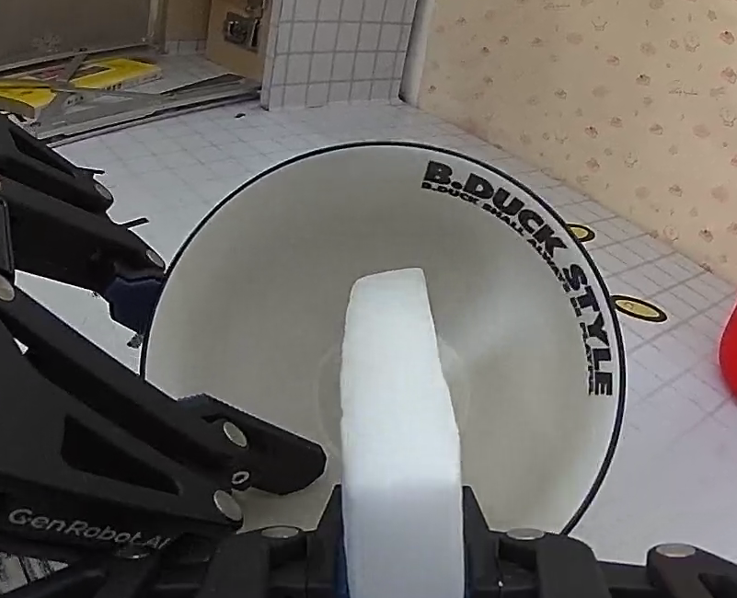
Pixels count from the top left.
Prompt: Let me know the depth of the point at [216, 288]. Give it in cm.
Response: 15.5 centimeters

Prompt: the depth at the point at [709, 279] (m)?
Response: 0.397 meters

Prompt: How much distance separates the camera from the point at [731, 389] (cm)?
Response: 28.9 centimeters

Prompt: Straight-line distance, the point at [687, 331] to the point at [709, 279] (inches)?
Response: 3.3 inches

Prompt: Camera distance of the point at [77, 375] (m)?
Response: 0.109 meters

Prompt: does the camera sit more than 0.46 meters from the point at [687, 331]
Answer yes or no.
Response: no

